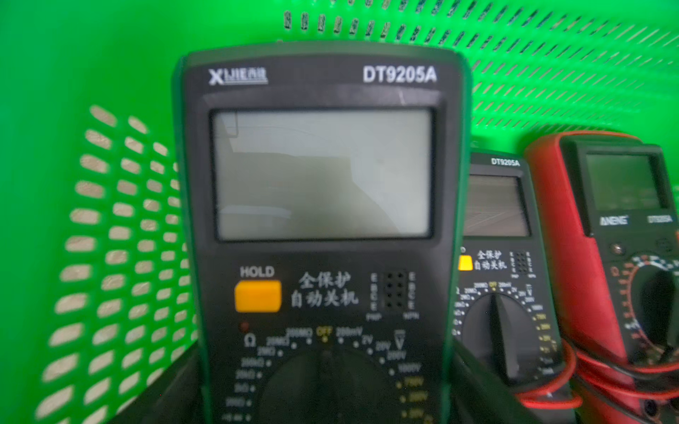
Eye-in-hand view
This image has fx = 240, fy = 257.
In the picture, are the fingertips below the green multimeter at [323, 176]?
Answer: yes
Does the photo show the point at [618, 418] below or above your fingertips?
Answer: below
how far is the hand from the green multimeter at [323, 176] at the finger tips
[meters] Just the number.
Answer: 0.066
